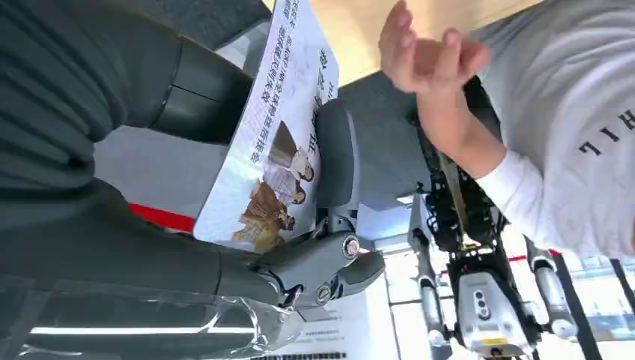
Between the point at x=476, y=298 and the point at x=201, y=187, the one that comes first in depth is the point at x=476, y=298.
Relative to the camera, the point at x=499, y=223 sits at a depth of 1.7 m.
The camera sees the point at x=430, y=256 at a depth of 1.9 m.
